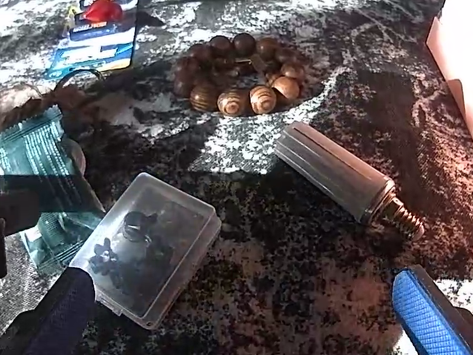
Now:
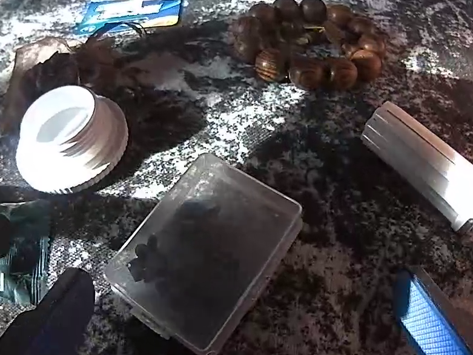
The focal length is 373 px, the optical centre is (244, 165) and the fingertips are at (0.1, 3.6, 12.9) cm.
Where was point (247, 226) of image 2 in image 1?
[175, 226]
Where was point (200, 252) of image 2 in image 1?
[143, 248]
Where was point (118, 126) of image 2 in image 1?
[79, 157]
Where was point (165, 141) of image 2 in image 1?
[118, 166]
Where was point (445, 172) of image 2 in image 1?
[345, 176]
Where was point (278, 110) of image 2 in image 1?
[208, 135]
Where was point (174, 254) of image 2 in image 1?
[123, 251]
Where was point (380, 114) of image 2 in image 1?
[288, 132]
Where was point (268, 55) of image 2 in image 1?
[200, 89]
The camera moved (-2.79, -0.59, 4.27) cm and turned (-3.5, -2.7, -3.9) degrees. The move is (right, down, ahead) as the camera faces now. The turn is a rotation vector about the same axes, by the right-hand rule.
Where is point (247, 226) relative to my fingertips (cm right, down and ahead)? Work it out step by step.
Match in image 1: (175, 226)
Lens distortion: small
With the camera's turn undone = (175, 226) rotated by (3.5, 2.7, 3.9) degrees = (190, 198)
Shift in x = 190 - 247 = -57 px
Pixels from centre = 190 - 244 = -54 px
Depth = (focal length * move right - pixels from centre * move ahead) / shift = (373 * (-2.79) - (-54) * 4.27) / (-57) = (-1040.67 - (-230.58)) / (-57) = -810.09 / (-57) = 14.2 cm
Right of the camera = (x - centre x) * depth / focal length = (247 - 244) * 14.2 / 373 = 0.1 cm
Down from the camera = (y - centre y) * depth / focal length = (226 - 165) * 14.2 / 373 = 2.3 cm
Offset = (right, down, depth) - fingertips = (0.1, 2.3, 14.2) - (0.1, 3.6, 12.9) = (0.0, -1.3, 1.3) cm
Between the fingers? no
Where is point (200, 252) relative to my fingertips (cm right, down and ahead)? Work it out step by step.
Match in image 1: (143, 248)
Lens distortion: too large to triangulate
Estimated depth: about 12.9 cm
Right of the camera = (x - centre x) * depth / focal length = (200 - 244) * 12.9 / 373 = -1.5 cm
Down from the camera = (y - centre y) * depth / focal length = (252 - 165) * 12.9 / 373 = 3.0 cm
Offset = (right, down, depth) - fingertips = (-1.5, 3.0, 12.9) - (0.1, 3.6, 12.9) = (-1.6, -0.6, 0.0) cm
Between the fingers? yes
